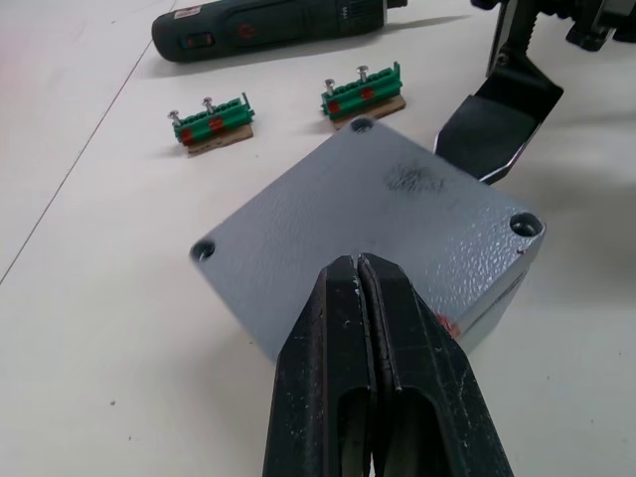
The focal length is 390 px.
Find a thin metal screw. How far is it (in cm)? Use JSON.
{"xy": [173, 114], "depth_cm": 22.8}
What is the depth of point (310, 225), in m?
0.122
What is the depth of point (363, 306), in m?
0.074
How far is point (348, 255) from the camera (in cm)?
10.2
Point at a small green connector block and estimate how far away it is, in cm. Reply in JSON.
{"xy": [383, 84], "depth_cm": 22.3}
